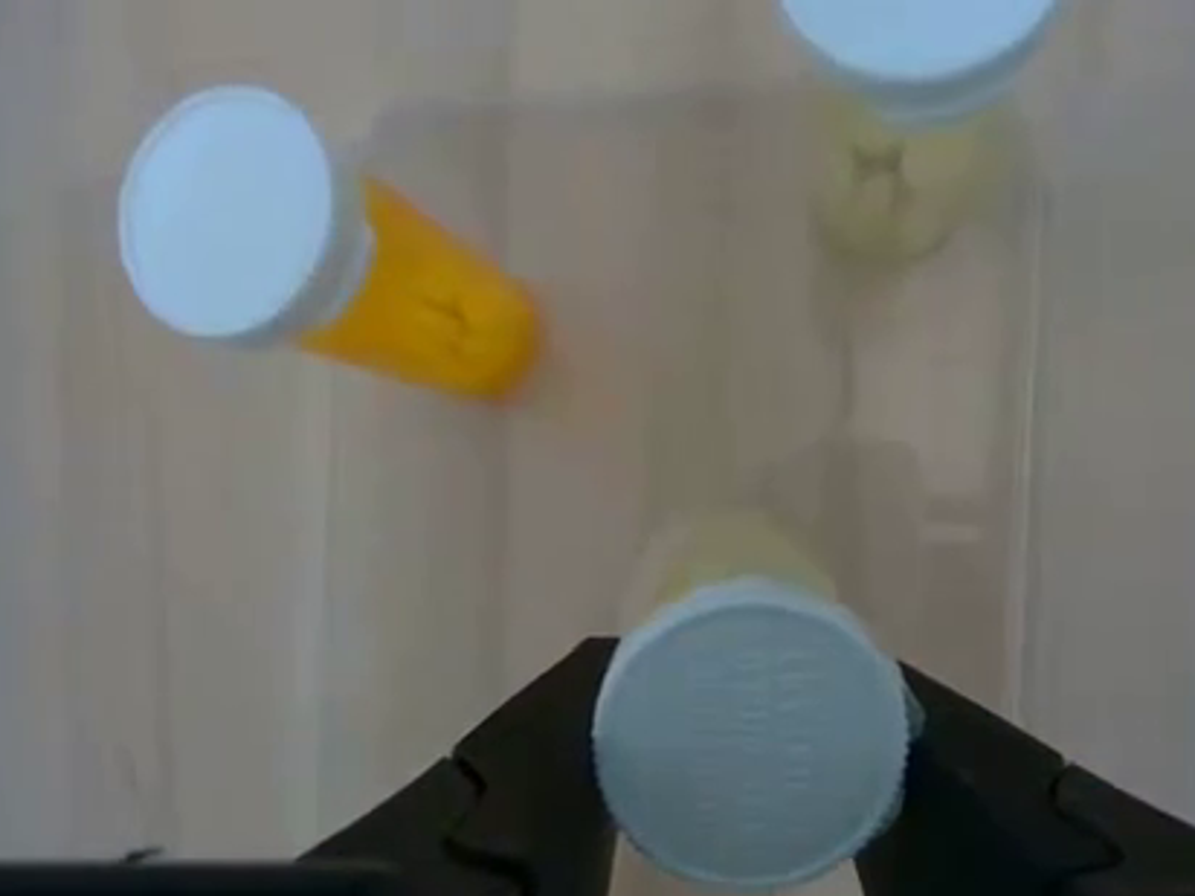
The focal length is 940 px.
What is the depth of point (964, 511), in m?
0.157
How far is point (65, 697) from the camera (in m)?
0.191
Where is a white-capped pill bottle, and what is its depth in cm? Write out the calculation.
Position in the image: (749, 723)
Endpoints: (612, 659), (906, 759)
Size in the image = √((906 - 612)² + (759 - 659)²) = 311 px
Physical size ≈ 2.5 cm
Depth = focal length · physical size / size in the image = 940 · 2.5 / 311 = 7.6 cm
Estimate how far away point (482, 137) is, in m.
0.174
